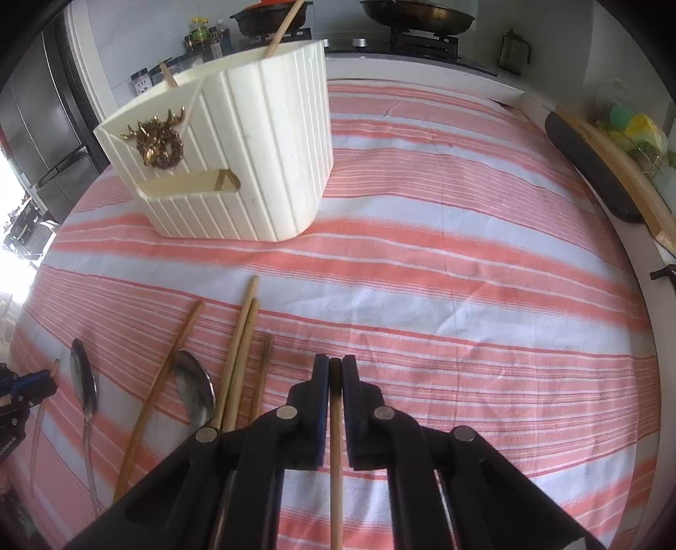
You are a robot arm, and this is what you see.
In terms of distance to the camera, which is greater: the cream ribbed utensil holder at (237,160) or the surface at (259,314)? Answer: The surface at (259,314)
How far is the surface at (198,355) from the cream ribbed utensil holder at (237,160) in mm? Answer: 117 millimetres
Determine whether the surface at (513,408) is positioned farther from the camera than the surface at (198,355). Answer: No
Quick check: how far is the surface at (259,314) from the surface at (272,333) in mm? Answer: 15 millimetres
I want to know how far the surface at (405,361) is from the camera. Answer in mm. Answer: 135 millimetres
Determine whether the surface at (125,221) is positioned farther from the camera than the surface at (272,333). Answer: Yes
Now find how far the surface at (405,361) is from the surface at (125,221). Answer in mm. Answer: 313 millimetres
